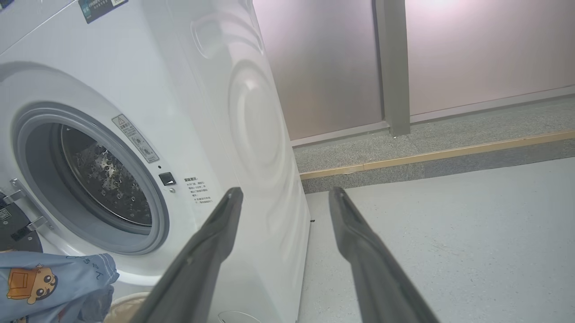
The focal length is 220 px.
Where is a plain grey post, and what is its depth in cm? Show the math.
Location: (388, 30)
Edges: (381, 68), (407, 66)
Span in the image = √((407 - 381)² + (68 - 66)²) = 26 px
Actual span ≈ 11.6 cm
Distance from the camera = focal length × actual span / span in the image = 220 × 11.6 / 26 = 98.2 cm
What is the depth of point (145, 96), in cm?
27.8
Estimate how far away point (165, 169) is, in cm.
35.2
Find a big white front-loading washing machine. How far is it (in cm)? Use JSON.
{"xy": [142, 124], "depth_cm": 29.8}
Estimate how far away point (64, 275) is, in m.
0.28
